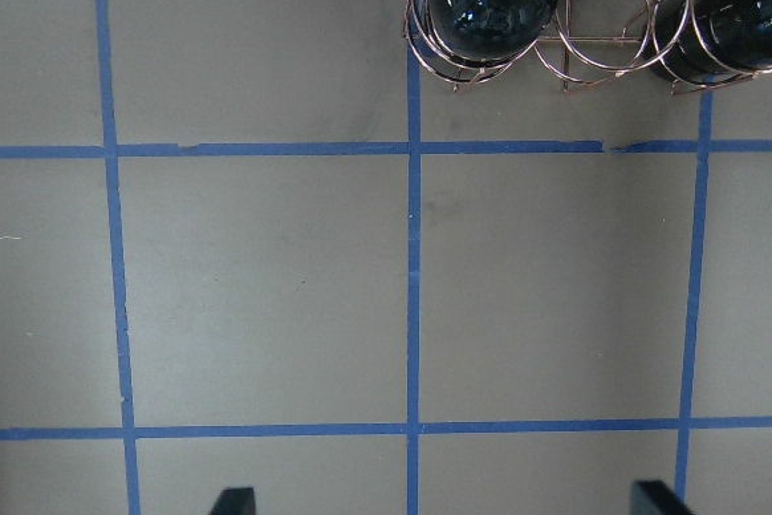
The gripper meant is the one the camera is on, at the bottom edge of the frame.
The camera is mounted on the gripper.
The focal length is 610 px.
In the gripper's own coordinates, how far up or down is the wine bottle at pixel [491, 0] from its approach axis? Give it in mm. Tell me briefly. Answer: 180 millimeters up in the tool frame.
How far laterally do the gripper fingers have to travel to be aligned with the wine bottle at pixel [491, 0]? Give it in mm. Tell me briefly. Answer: That's 37 millimeters to the right.
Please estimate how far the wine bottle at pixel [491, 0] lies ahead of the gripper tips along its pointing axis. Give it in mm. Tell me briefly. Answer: Around 164 millimeters forward.
